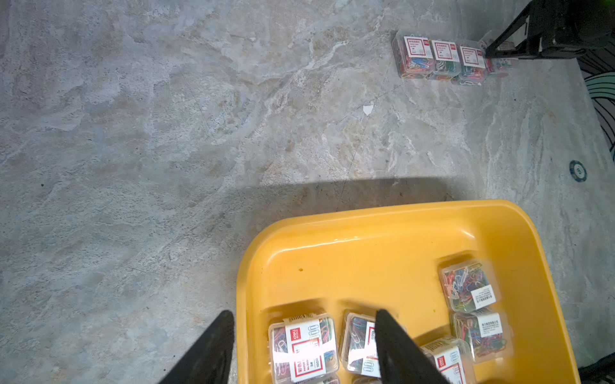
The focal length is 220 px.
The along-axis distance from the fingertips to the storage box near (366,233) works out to 16.2 cm.
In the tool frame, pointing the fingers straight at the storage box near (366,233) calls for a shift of 8.0 cm right and 7.6 cm down.
